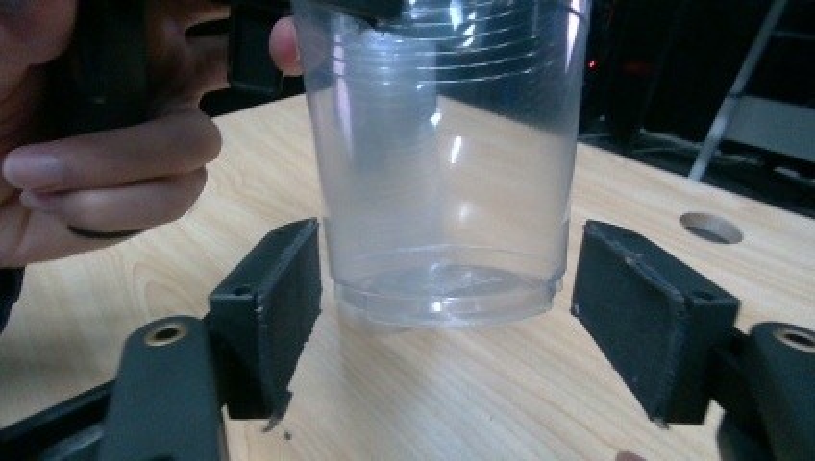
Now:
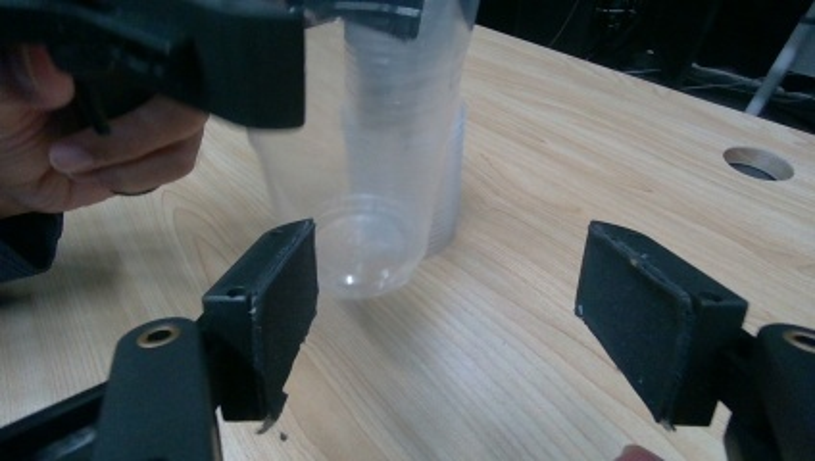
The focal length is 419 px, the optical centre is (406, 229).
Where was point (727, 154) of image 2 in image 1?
[682, 219]
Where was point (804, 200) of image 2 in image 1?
[754, 262]
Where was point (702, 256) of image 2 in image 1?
hidden
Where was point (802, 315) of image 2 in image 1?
hidden
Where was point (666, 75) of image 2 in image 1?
[618, 139]
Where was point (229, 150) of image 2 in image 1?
[207, 221]
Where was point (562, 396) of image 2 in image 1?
out of view
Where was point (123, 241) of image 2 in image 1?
[90, 319]
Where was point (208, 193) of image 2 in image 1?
[183, 265]
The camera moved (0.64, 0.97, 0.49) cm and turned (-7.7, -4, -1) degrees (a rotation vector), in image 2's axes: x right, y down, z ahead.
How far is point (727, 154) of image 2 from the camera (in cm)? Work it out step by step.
Same point in image 1: (682, 219)
Lens distortion: small
Without the rotation = (682, 219) rotated by (7.7, 4, 1) degrees = (730, 166)
Parallax in y = 166 - 154 = 12 px
Pixels from centre = 166 - 229 = -63 px
Depth = (focal length · move down - pixels from centre · move ahead) / parallax = (419 · 0.97 - (-63) · 0.49) / 12 = (406.43 - (-30.87)) / 12 = 437.3 / 12 = 36.4 cm
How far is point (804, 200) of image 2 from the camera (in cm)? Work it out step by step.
Same point in image 1: (754, 262)
Lens distortion: small
Without the rotation = (754, 262) rotated by (7.7, 4, 1) degrees = (805, 213)
Parallax in y = 213 - 200 = 13 px
Pixels from centre = 213 - 229 = -16 px
Depth = (focal length · move down - pixels from centre · move ahead) / parallax = (419 · 0.97 - (-16) · 0.49) / 13 = (406.43 - (-7.84)) / 13 = 414.27 / 13 = 31.9 cm
